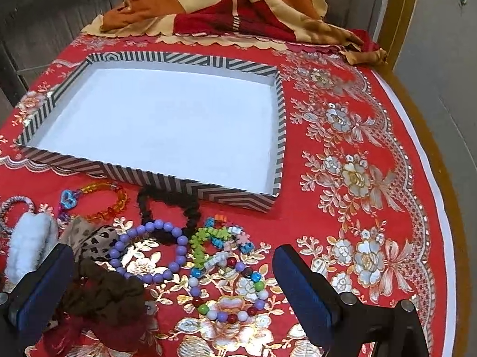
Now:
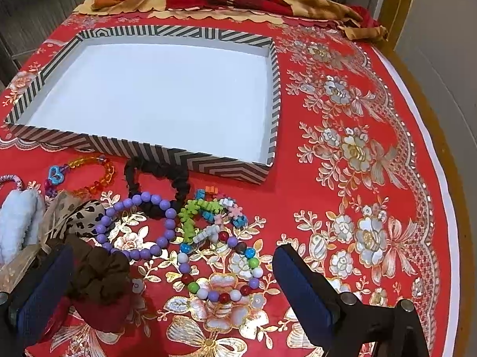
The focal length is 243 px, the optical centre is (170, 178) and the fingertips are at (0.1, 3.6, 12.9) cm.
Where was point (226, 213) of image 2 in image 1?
[234, 239]
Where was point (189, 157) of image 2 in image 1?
[200, 187]
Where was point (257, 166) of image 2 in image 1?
[264, 196]
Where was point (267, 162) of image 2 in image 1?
[273, 192]
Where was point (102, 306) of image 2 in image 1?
[116, 326]
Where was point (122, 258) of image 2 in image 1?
[138, 282]
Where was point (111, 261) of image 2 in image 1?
[128, 285]
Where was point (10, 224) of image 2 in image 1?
[24, 246]
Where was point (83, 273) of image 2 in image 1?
[100, 296]
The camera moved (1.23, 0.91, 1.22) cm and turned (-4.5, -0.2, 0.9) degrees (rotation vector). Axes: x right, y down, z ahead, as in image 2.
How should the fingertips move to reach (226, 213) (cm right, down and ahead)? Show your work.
Match in image 1: (234, 239)
Lens distortion: small
With the camera's turn undone = (234, 239) rotated by (4.5, 0.2, -0.9) degrees = (235, 218)
Disparity in x = 235 - 226 = 9 px, too small to triangulate
Depth by eye ~ 21.3 cm
Right of the camera = (x - centre x) * depth / focal length = (226 - 170) * 21.3 / 243 = 4.9 cm
Down from the camera = (y - centre y) * depth / focal length = (213 - 178) * 21.3 / 243 = 3.1 cm
Offset = (right, down, depth) - fingertips = (4.9, 3.1, 21.3) - (0.1, 3.6, 12.9) = (4.8, -0.5, 8.4) cm
Between the fingers? no
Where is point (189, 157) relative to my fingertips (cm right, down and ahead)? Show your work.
Match in image 1: (200, 187)
Lens distortion: small
With the camera's turn undone = (200, 187) rotated by (4.5, 0.2, -0.9) degrees = (201, 167)
Disparity in x = 201 - 189 = 12 px
Pixels from centre = 201 - 170 = 31 px
Depth = (focal length * move right - pixels from centre * move ahead) / disparity = (243 * 1.23 - 31 * 1.22) / 12 = (298.89 - 37.82) / 12 = 261.07 / 12 = 21.8 cm
Right of the camera = (x - centre x) * depth / focal length = (189 - 170) * 21.8 / 243 = 1.7 cm
Down from the camera = (y - centre y) * depth / focal length = (157 - 178) * 21.8 / 243 = -1.9 cm
Offset = (right, down, depth) - fingertips = (1.7, -1.9, 21.8) - (0.1, 3.6, 12.9) = (1.6, -5.5, 8.9) cm
Between the fingers? no
